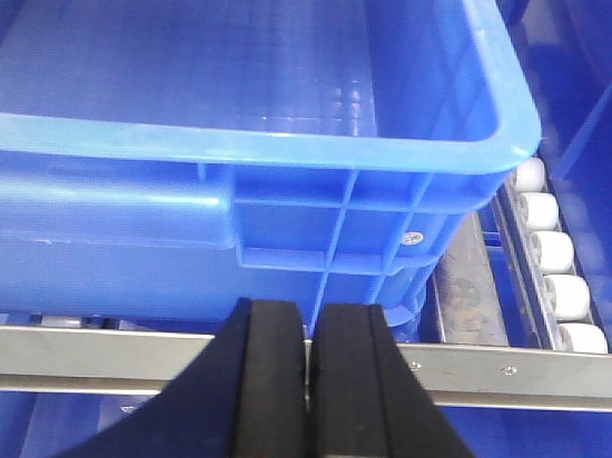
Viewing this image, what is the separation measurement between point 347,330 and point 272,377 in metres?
0.021

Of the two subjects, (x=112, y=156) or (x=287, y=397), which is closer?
(x=287, y=397)

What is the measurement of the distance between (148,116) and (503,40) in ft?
0.862

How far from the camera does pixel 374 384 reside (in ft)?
0.311

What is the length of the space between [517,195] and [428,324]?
0.519 ft

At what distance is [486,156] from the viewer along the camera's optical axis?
0.191 m

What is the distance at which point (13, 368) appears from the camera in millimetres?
345

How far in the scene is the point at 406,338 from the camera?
322 mm

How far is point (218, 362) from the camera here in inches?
3.78

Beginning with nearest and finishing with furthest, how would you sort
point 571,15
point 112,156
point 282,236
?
point 112,156 → point 282,236 → point 571,15

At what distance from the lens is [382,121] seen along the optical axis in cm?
39.8

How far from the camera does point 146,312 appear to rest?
30.5 cm

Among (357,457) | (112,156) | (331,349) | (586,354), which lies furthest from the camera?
(586,354)

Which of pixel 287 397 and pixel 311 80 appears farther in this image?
pixel 311 80

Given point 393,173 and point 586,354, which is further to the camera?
point 586,354

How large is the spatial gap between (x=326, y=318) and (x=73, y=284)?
0.668ft

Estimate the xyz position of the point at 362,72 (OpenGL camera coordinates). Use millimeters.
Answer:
(46, 129, -453)

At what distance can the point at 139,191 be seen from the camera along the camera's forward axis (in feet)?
0.622

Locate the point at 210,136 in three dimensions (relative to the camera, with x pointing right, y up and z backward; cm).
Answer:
(-3.2, 3.1, -18.1)

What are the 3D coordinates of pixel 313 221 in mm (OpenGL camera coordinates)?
(3, 3, -229)

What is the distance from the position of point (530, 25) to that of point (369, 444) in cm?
46.4

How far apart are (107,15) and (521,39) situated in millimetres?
358

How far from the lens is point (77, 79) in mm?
420
